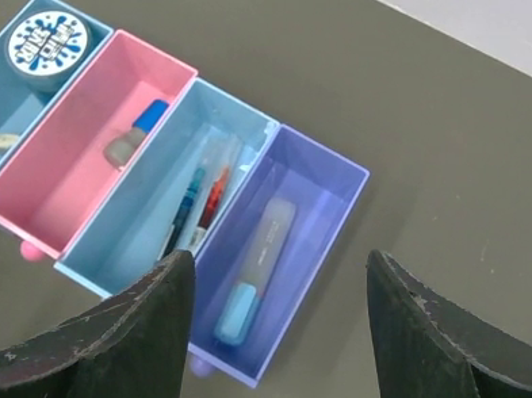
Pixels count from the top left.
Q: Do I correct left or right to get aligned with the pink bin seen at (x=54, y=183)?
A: left
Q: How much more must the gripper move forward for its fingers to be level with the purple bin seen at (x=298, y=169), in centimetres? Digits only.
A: 21.6
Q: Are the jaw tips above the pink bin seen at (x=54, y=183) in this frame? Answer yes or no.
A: no
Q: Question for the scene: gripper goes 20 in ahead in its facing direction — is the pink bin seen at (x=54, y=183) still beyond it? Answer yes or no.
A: no
